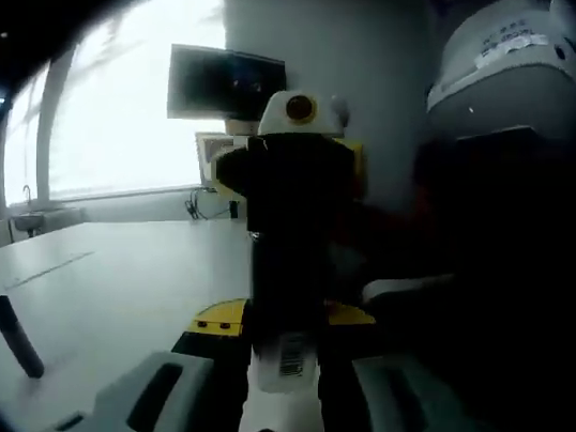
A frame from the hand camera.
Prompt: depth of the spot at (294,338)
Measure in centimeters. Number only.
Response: 9.5

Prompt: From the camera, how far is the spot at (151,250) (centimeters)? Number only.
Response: 49.1

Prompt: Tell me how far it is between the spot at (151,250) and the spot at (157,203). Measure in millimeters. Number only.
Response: 946

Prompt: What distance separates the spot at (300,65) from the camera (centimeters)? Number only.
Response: 108.6

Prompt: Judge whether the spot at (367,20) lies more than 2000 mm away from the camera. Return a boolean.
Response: false

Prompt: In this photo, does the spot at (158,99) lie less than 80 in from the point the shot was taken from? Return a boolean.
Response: true

